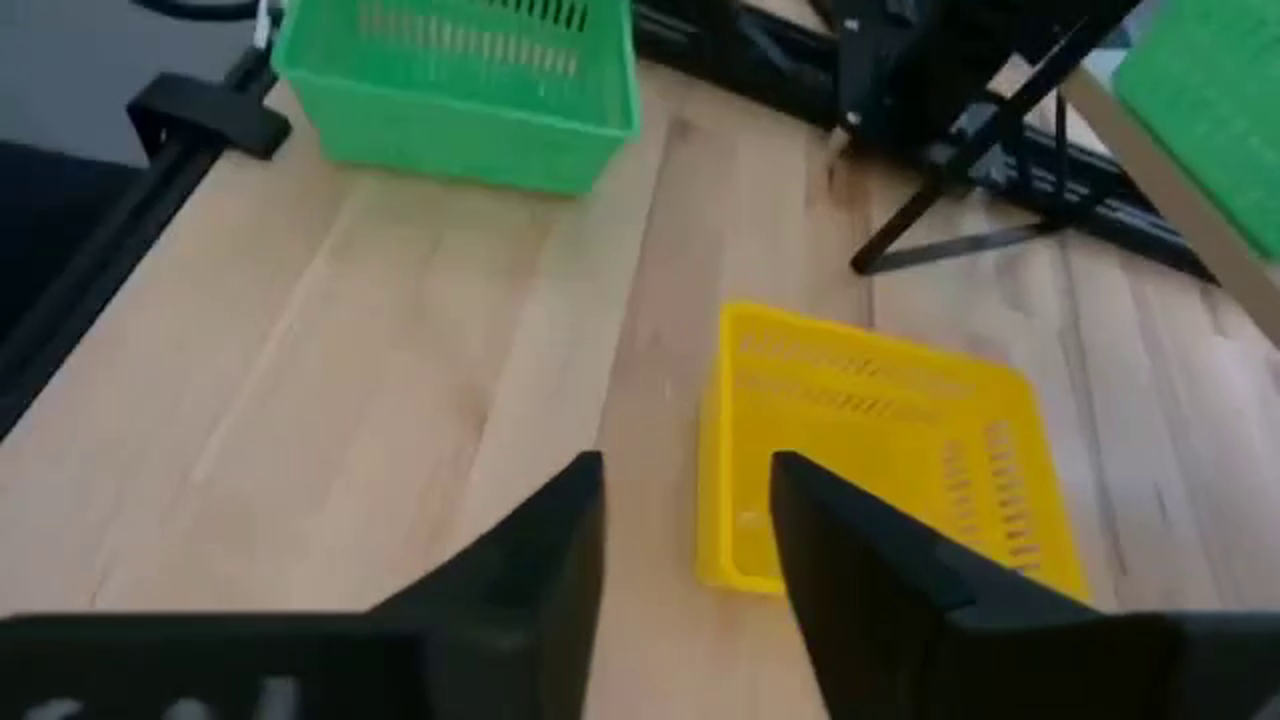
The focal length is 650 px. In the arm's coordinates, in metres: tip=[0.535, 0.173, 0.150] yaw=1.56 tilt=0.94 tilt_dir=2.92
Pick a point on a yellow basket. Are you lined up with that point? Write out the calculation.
Yellow basket: at (913, 417)
Where the gripper would land if lowered vertically: (547, 629)
Error right in the image ~ 0.169 m
Error up in the image ~ 0.104 m
Image right, in the arm's axes = (cos(yaw), sin(yaw)) = (cos(1.56), sin(1.56)) = (0.011, 1.000)
Image up, in the arm's axes = (-sin(yaw), cos(yaw)) = (-1.000, 0.011)
Move = error right * image right + error up * image up = 0.169 * (0.011, 1.000) + 0.104 * (-1.000, 0.011) = (-0.102, 0.170) m
Target = tip + move = (0.535, 0.173) + (-0.102, 0.170) = (0.433, 0.343) m
Length of the move = sqrt((-0.102)**2 + 0.170**2) = 0.198 m
Lined up (within 0.02 m)? 0.198 >= 0.02, so no
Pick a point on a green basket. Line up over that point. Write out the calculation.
Green basket: at (1197, 79)
Where the gripper would land if lowered vertically: (547, 629)
Error right in the image ~ 0.188 m
Error up in the image ~ 0.164 m
Image right, in the arm's axes = (cos(yaw), sin(yaw)) = (cos(1.56), sin(1.56)) = (0.011, 1.000)
Image up, in the arm's axes = (-sin(yaw), cos(yaw)) = (-1.000, 0.011)
Move = error right * image right + error up * image up = 0.188 * (0.011, 1.000) + 0.164 * (-1.000, 0.011) = (-0.162, 0.190) m
Target = tip + move = (0.535, 0.173) + (-0.162, 0.190) = (0.373, 0.363) m
Length of the move = sqrt((-0.162)**2 + 0.190**2) = 0.250 m
Already lined up (within 0.02 m)? 0.250 >= 0.02, so no
